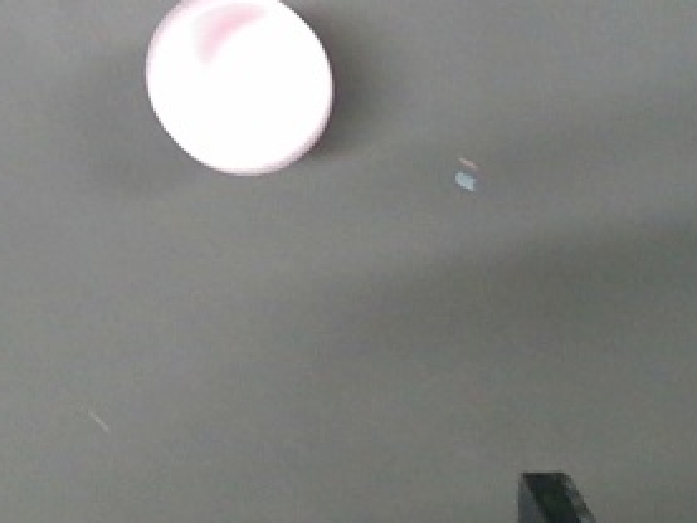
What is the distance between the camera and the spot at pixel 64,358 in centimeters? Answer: 53.4
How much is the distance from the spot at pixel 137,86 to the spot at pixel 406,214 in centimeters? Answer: 15.5
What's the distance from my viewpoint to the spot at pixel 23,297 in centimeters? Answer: 52.3
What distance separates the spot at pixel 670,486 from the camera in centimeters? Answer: 56.7
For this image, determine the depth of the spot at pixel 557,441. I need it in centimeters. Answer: 55.7
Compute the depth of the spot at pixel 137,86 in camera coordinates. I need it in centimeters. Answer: 49.1
